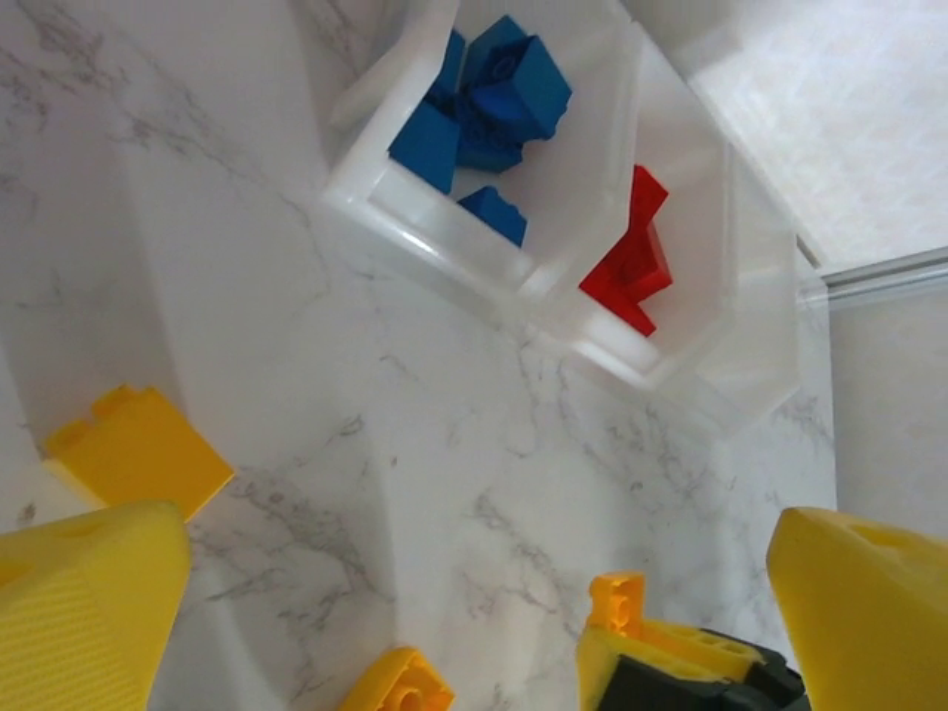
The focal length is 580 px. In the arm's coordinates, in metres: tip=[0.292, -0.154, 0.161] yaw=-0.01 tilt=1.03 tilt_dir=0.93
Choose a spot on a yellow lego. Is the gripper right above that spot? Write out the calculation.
Yellow lego: pixel (139, 452)
Going straight down, the gripper lands at: (207, 513)
Error right in the picture ~ -0.022 m
Error up in the picture ~ 0.017 m
Picture right, in the arm's axes = (cos(yaw), sin(yaw)) = (cos(-0.01), sin(-0.01)) = (1.000, -0.010)
Picture up, in the arm's axes = (-sin(yaw), cos(yaw)) = (0.010, 1.000)
Move = error right * picture right + error up * picture up = -0.022 * (1.000, -0.010) + 0.017 * (0.010, 1.000) = (-0.022, 0.017) m
New position = tip + move = (0.292, -0.154) + (-0.022, 0.017) = (0.270, -0.137) m
Length of the move = sqrt((-0.022)**2 + 0.017**2) = 0.028 m
Lined up (within 0.02 m)? 0.028 >= 0.02, so no
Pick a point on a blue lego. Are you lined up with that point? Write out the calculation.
Blue lego: pixel (485, 203)
Going straight down, the gripper lands at: (207, 513)
Error right in the picture ~ 0.113 m
Error up in the picture ~ 0.147 m
Picture right, in the arm's axes = (cos(yaw), sin(yaw)) = (cos(-0.01), sin(-0.01)) = (1.000, -0.010)
Picture up, in the arm's axes = (-sin(yaw), cos(yaw)) = (0.010, 1.000)
Move = error right * picture right + error up * picture up = 0.113 * (1.000, -0.010) + 0.147 * (0.010, 1.000) = (0.114, 0.146) m
New position = tip + move = (0.292, -0.154) + (0.114, 0.146) = (0.406, -0.008) m
Length of the move = sqrt(0.114**2 + 0.146**2) = 0.185 m
Lined up (within 0.02 m)? 0.185 >= 0.02, so no
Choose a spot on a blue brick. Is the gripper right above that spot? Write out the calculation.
Blue brick: pixel (422, 147)
Going straight down, the gripper lands at: (207, 513)
Error right in the picture ~ 0.073 m
Error up in the picture ~ 0.161 m
Picture right, in the arm's axes = (cos(yaw), sin(yaw)) = (cos(-0.01), sin(-0.01)) = (1.000, -0.010)
Picture up, in the arm's axes = (-sin(yaw), cos(yaw)) = (0.010, 1.000)
Move = error right * picture right + error up * picture up = 0.073 * (1.000, -0.010) + 0.161 * (0.010, 1.000) = (0.075, 0.160) m
New position = tip + move = (0.292, -0.154) + (0.075, 0.160) = (0.367, 0.006) m
Length of the move = sqrt(0.075**2 + 0.160**2) = 0.177 m
Lined up (within 0.02 m)? 0.177 >= 0.02, so no
